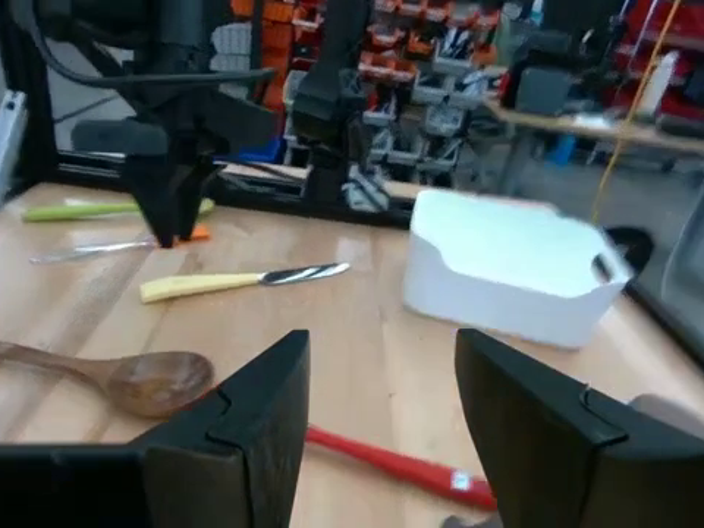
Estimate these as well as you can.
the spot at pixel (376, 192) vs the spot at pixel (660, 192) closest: the spot at pixel (376, 192)
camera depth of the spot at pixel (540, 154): 397.2 centimeters
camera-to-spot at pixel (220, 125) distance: 36.1 centimeters
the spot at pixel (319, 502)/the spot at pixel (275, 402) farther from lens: the spot at pixel (319, 502)
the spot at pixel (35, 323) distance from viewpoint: 36.3 centimeters
